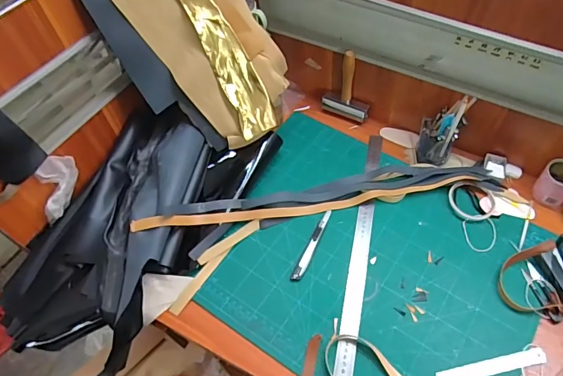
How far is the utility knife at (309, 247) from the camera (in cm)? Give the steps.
Edges: (330, 210), (294, 281)
Physical size across the view ≈ 14.1 cm
Size in pixels = √((330 - 294)² + (281 - 210)²) = 80 px
Focal length ≈ 410 px
Distance from the camera = focal length × physical size / size in pixels = 410 × 14.1 / 80 = 72.3 cm
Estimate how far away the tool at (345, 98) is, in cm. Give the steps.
Edges: (349, 50), (349, 119)
Physical size across the view ≈ 14.5 cm
Size in pixels = 119 - 50 = 69 px
Distance from the camera = focal length × physical size / size in pixels = 410 × 14.5 / 69 = 86.2 cm
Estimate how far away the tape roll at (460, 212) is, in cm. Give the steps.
Edges: (448, 200), (495, 200)
Physical size across the view ≈ 8.8 cm
Size in pixels = 495 - 448 = 47 px
Distance from the camera = focal length × physical size / size in pixels = 410 × 8.8 / 47 = 76.8 cm
